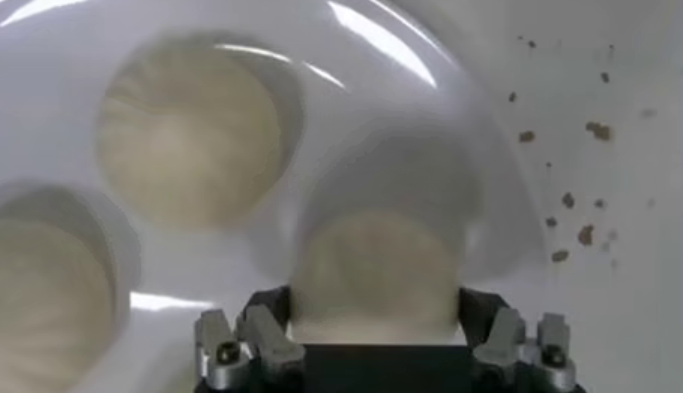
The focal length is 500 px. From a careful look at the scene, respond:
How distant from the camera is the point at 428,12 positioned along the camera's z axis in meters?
0.254

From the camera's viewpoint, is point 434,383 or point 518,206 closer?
point 434,383

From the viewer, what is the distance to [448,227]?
242mm

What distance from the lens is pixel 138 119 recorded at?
0.686 ft

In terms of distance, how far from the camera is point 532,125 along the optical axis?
0.256m

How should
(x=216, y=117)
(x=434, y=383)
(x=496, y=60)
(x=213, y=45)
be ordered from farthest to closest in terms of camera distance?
(x=496, y=60)
(x=213, y=45)
(x=216, y=117)
(x=434, y=383)

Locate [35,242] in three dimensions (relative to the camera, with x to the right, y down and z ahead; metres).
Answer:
(-0.129, 0.019, 0.211)

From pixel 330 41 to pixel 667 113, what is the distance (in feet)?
0.606

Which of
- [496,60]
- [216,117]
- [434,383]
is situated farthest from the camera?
[496,60]

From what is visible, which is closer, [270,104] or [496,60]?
[270,104]

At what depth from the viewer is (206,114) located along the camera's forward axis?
0.210 metres

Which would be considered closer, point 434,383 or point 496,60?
point 434,383

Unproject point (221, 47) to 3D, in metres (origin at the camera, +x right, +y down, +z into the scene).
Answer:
(-0.057, -0.071, 0.234)

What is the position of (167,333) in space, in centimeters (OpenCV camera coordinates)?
(-8.1, 6.4, 23.3)

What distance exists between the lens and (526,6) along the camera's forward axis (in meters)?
0.258

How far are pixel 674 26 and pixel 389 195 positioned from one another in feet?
0.607

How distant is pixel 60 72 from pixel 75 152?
0.036 meters

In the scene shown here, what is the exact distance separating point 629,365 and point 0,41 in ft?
1.108

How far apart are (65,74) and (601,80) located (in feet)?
0.872

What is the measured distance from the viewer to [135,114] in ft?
0.688

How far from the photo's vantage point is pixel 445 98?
0.239 metres

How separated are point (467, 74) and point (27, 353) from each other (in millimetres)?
221

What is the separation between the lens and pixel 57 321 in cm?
20.2
